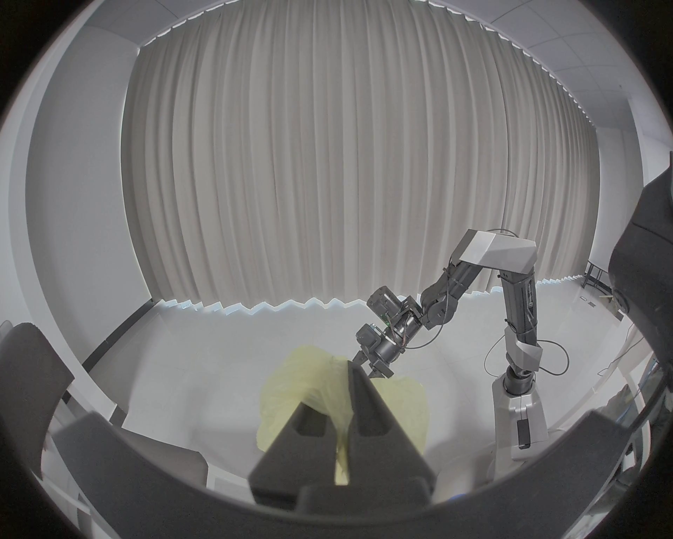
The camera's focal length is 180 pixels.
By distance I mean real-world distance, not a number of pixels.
From pixel column 262, row 260, how far is pixel column 382, row 141? A rough figure will do. -> Somewhere around 1.2 m.
From pixel column 193, row 401, how far is pixel column 482, row 225? A rough figure will do. -> Somewhere around 2.3 m.
From pixel column 492, row 305, how far is pixel column 361, row 286? A rough figure will do. -> Somewhere around 1.3 m.
How far from the camera would you say pixel column 193, row 401 is? A rough figure will do. -> Estimated at 0.7 m.
Check which of pixel column 492, row 305 and pixel column 382, row 141 is farther from the camera. -> Probably pixel column 492, row 305.
depth from camera for pixel column 262, row 260
A rough figure will do. -> Close to 1.3 m.
Give the depth of pixel column 197, row 412 relative to the camera. A rough figure will do. -> Maybe 0.6 m.
Pixel column 482, row 225 — depth? A rough figure will do. -> 1.2 m or so.
